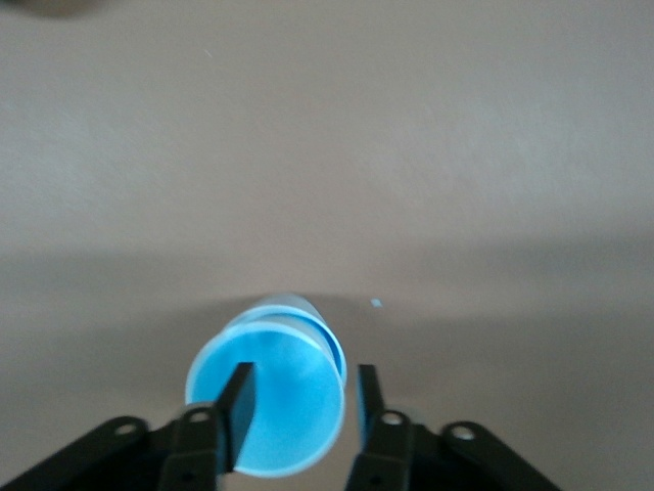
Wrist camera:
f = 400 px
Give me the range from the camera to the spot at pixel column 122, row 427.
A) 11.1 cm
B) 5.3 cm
A) 11.1 cm

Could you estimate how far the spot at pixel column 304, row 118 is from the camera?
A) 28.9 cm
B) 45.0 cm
A) 28.9 cm

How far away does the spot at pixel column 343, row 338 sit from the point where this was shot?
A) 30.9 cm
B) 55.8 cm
A) 30.9 cm

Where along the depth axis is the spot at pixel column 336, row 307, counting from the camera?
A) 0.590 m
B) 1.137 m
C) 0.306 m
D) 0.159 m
C) 0.306 m

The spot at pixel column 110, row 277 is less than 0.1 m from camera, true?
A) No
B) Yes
A) No

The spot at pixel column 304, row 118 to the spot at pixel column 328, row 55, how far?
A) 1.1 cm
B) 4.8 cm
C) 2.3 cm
B) 4.8 cm

